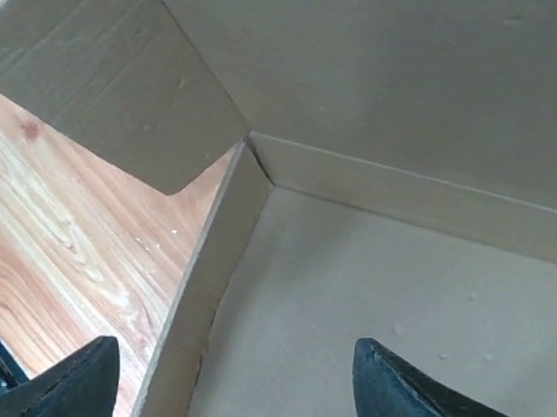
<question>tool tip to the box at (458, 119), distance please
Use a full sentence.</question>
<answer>The distance from the fingertips to the box is 119 millimetres.</answer>
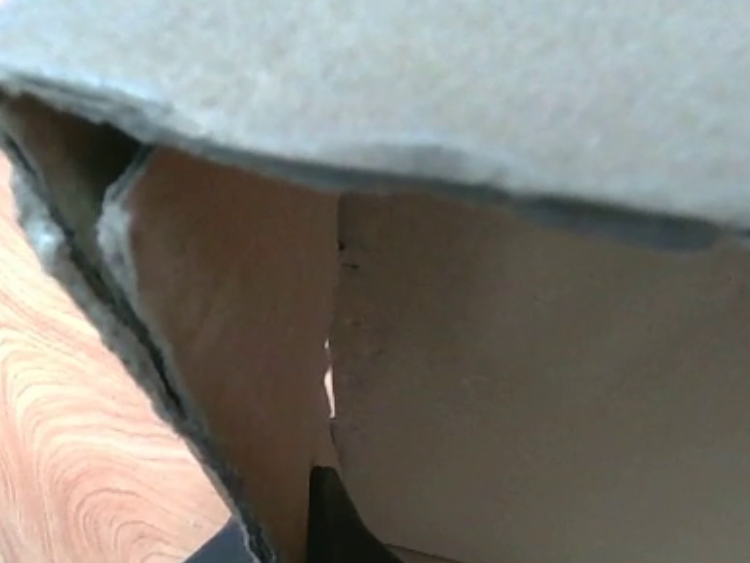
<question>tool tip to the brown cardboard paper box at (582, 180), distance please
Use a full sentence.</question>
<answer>The distance from the fingertips to the brown cardboard paper box is 107 millimetres.</answer>
